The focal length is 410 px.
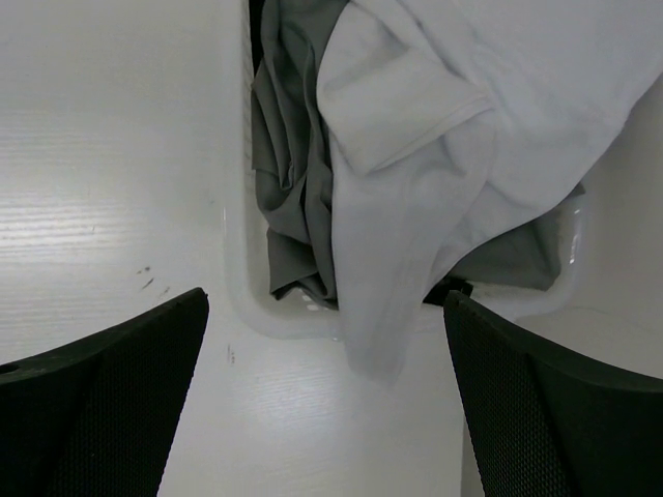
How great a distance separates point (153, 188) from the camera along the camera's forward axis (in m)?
0.309

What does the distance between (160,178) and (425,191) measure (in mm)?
199

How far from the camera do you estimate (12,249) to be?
28.5cm

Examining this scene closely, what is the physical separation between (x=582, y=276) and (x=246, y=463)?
0.321 metres

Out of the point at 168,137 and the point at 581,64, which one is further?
the point at 168,137

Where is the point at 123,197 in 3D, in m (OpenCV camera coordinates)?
(-0.163, -0.036, 0.303)

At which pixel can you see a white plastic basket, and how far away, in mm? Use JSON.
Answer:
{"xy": [240, 280], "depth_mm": 234}

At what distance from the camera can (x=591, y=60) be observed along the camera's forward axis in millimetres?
255

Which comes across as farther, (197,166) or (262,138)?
(197,166)

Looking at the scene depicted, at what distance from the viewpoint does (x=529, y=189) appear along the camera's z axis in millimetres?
276

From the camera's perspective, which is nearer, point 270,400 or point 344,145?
point 344,145

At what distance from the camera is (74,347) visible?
0.297 ft

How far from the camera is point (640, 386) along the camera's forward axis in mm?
63

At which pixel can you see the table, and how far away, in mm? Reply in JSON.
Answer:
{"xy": [104, 156], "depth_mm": 297}

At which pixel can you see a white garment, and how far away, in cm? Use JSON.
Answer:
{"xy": [378, 311], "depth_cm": 25.4}

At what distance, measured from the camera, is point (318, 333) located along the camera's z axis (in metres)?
0.250

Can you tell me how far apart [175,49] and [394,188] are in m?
0.199

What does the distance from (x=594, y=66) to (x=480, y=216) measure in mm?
117

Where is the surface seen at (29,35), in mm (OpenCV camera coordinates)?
(-213, -144, 276)

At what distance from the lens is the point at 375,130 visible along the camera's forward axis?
0.794 feet
